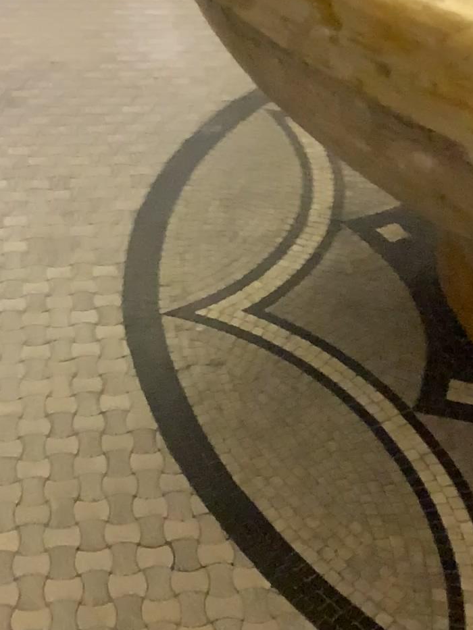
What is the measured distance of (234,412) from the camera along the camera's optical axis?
1591mm

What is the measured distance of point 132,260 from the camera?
72.5 inches

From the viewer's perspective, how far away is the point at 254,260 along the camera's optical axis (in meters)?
1.87

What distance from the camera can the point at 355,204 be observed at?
6.65 feet

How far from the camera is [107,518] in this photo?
4.70 feet

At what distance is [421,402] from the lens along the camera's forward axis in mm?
1634

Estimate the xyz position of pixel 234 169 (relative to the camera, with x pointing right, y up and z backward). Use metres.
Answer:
(0.00, 0.28, -2.08)

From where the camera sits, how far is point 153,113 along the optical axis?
7.33 feet

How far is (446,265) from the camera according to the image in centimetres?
183

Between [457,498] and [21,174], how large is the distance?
1032 millimetres

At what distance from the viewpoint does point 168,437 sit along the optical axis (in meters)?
1.55

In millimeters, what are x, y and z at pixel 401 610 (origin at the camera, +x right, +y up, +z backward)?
(203, -364, -1352)

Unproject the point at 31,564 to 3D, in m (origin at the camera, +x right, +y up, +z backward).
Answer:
(-0.26, -0.32, -1.36)
